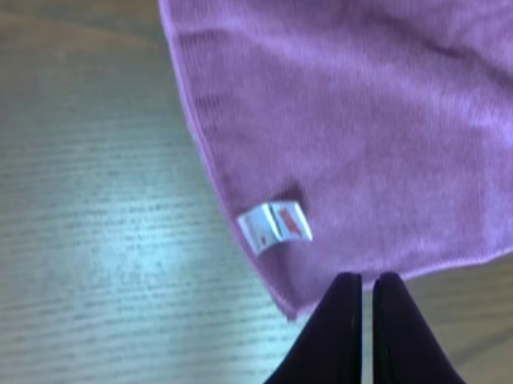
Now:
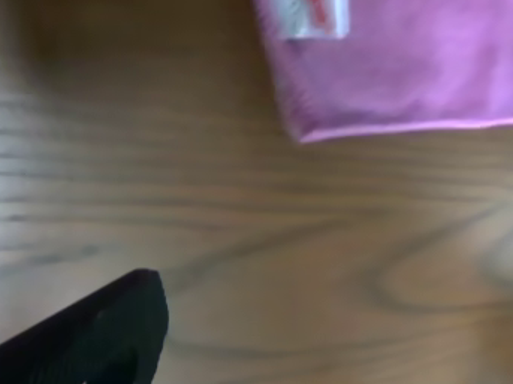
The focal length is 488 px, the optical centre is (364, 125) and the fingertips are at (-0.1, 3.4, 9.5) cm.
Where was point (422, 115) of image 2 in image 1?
[420, 262]
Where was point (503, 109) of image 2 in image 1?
[510, 238]
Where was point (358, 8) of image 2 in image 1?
[329, 203]
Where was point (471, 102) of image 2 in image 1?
[470, 241]
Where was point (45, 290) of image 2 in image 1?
out of view
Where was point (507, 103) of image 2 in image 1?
out of view
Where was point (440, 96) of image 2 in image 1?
[435, 242]
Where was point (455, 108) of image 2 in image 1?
[455, 248]
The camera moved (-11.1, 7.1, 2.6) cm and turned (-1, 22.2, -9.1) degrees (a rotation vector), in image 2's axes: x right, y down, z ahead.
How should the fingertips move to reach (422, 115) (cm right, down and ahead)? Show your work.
Match in image 1: (420, 262)
Lens distortion: small
With the camera's turn undone = (420, 262) rotated by (1, -22.2, 9.1) degrees = (205, 250)
Parallax in x = 205 - 422 = -217 px
Pixels from centre = 205 - 364 = -159 px
Depth = (focal length × move right - pixels from centre × move ahead) / parallax = (488 × (-11.1) - (-159) × 2.6) / (-217) = (-5416.8 - (-413.4)) / (-217) = -5003.4 / (-217) = 23.1 cm
Right of the camera = (x - centre x) × depth / focal length = (422 - 364) × 23.1 / 488 = 2.7 cm
Down from the camera = (y - centre y) × depth / focal length = (115 - 125) × 23.1 / 488 = -0.5 cm
Offset = (right, down, depth) - fingertips = (2.7, -0.5, 23.1) - (-0.1, 3.4, 9.5) = (2.8, -3.9, 13.6) cm
If I closed now, would that point be between the fingertips? no
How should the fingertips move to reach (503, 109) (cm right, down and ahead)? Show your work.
Match in image 1: (510, 238)
Lens distortion: small
With the camera's turn undone = (510, 238) rotated by (1, -22.2, 9.1) degrees = (299, 232)
Parallax in x = 299 - 503 = -204 px
Pixels from centre = 299 - 364 = -65 px
Depth = (focal length × move right - pixels from centre × move ahead) / parallax = (488 × (-11.1) - (-65) × 2.6) / (-204) = (-5416.8 - (-169)) / (-204) = -5247.8 / (-204) = 25.7 cm
Right of the camera = (x - centre x) × depth / focal length = (503 - 364) × 25.7 / 488 = 7.3 cm
Down from the camera = (y - centre y) × depth / focal length = (109 - 125) × 25.7 / 488 = -0.8 cm
Offset = (right, down, depth) - fingertips = (7.3, -0.8, 25.7) - (-0.1, 3.4, 9.5) = (7.4, -4.2, 16.2) cm
If I closed now, would that point be between the fingertips? no
